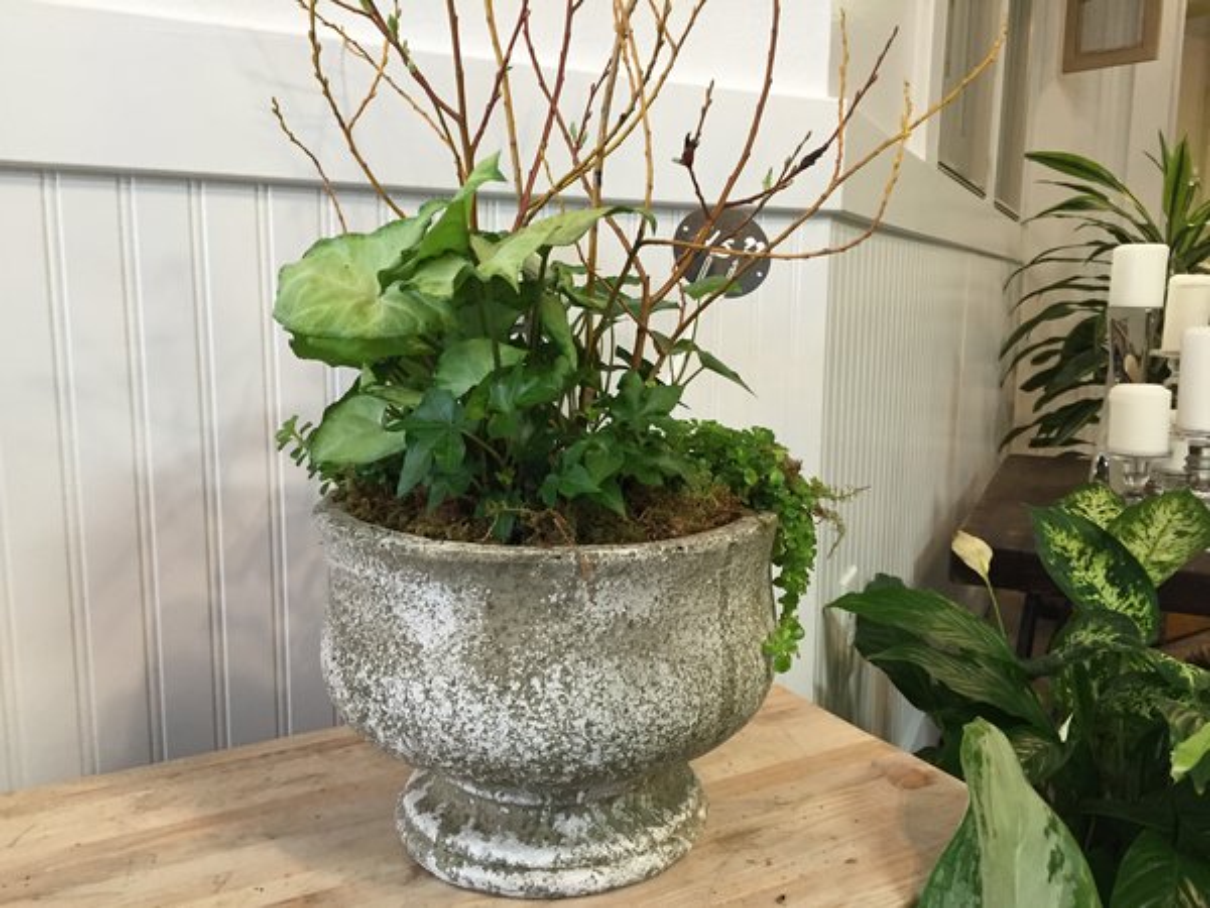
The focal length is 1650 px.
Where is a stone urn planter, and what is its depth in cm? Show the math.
Pixel: (547, 691)
Edges: (329, 687), (761, 699)
Size in the image = √((761 - 329)² + (699 - 687)²) = 432 px
Real size ≈ 25.0 cm
Distance from the camera = focal length · real size / size in the image = 1650 · 25.0 / 432 = 95.5 cm
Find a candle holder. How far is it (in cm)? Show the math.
Pixel: (1122, 370)
Edges: (1098, 479), (1140, 307)
Size in the image = √((1140 - 1098)² + (479 - 307)²) = 177 px
Real size ≈ 23.5 cm
Distance from the camera = focal length · real size / size in the image = 1650 · 23.5 / 177 = 219.1 cm
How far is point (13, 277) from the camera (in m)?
1.115
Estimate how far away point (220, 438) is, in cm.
120.4
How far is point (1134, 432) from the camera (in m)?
1.926
